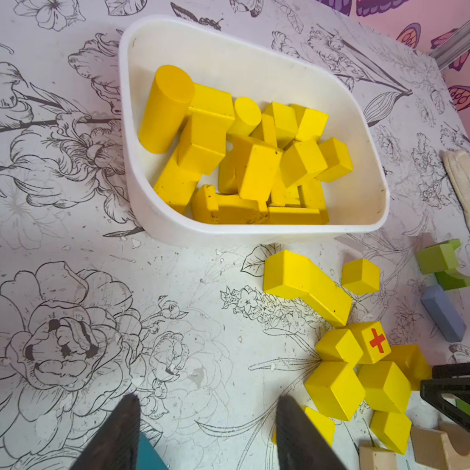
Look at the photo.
To get to the blue block seen at (437, 303), which way along the depth axis does the yellow cube seen at (333, 386) move, closer to the camera or farther from it?
[A] farther
[B] closer
Answer:
[A]
Which lateral direction should the blue block seen at (437, 303) be displaced in so that it is horizontally centred in the frame, the camera remaining stationary?
[A] right
[B] left
Answer:
[B]
Is the yellow cube seen at (333, 386) positioned on the right or on the left of the blue block seen at (437, 303), as seen in the image?
[A] right
[B] left
Answer:
[B]
Consider the yellow block seen at (172, 87). Is the blue block seen at (437, 303) to its right or its left in the image?
[A] right
[B] left
Answer:
[A]
Tell me whether the blue block seen at (437, 303) has to head closer to the camera or farther from the camera to reach the yellow block seen at (172, 87).
[A] farther
[B] closer
Answer:
[B]
